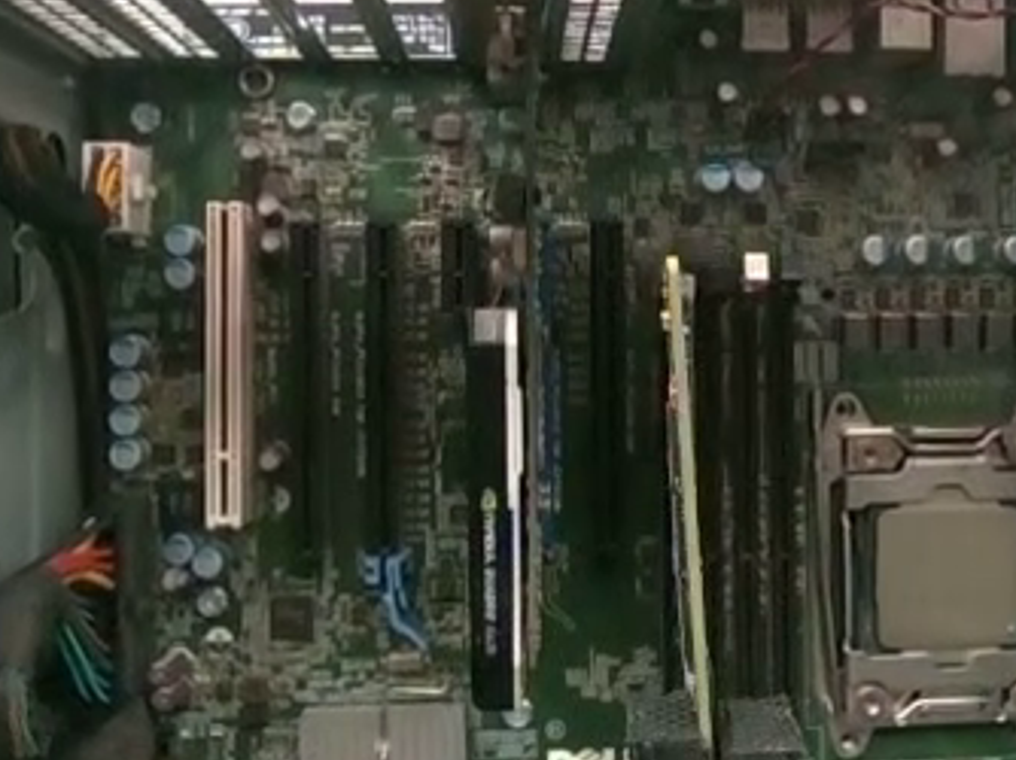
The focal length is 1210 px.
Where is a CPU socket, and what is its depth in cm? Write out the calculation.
Location: (950, 594)
Edge pixels: (945, 431), (950, 726)
Size in the image = √((950 − 945)² + (726 − 431)²) = 295 px
Actual size ≈ 8.3 cm
Distance from the camera = focal length × actual size ÷ size in the image = 1210 × 8.3 ÷ 295 = 34.0 cm
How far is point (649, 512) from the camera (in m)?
0.338
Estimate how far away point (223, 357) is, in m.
0.316
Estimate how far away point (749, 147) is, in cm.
34.4
